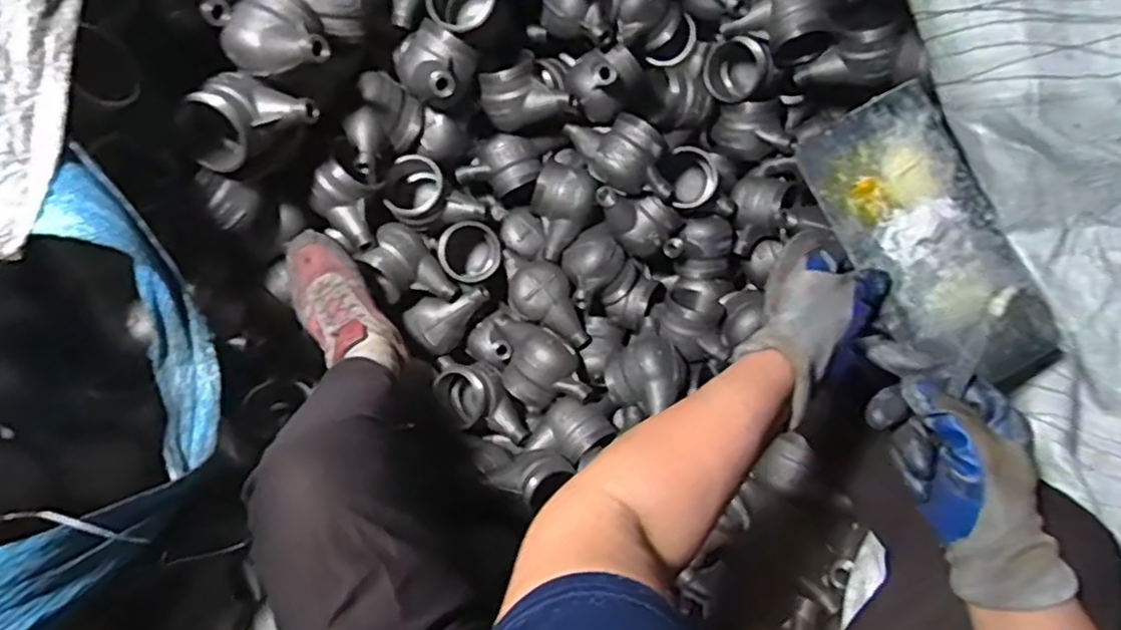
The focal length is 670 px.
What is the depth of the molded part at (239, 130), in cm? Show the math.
Edges: (194, 160), (309, 99)
True size ≈ 13.3 cm
Size in the image = √((309 - 194)² + (160 - 99)²) = 130 px
Distance = focal length × true size / size in the image = 670 × 13.3 / 130 = 68.5 cm
